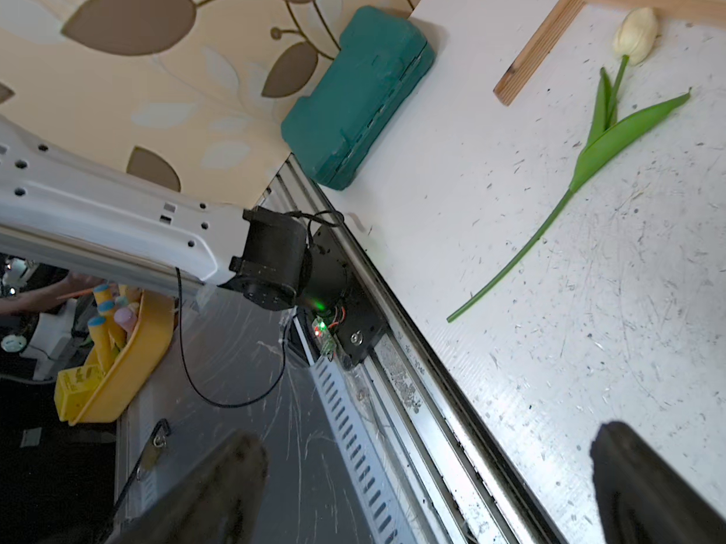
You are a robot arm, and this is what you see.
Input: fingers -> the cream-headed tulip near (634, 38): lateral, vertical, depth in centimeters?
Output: right by 18.1, up by 7.4, forward by 30.8
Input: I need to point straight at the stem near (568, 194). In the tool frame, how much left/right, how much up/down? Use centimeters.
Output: right by 13.0, down by 4.2
